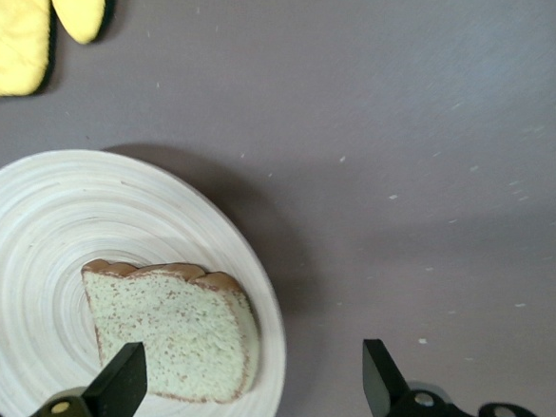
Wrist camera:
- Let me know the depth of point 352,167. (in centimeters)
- The camera is 27 cm from point 352,167.
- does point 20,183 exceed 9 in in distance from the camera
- yes
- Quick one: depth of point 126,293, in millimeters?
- I'd estimate 286 mm.
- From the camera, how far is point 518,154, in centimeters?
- Its depth is about 25 cm.
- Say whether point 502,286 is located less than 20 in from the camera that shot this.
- yes
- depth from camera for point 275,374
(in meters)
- Roughly 0.27 m.
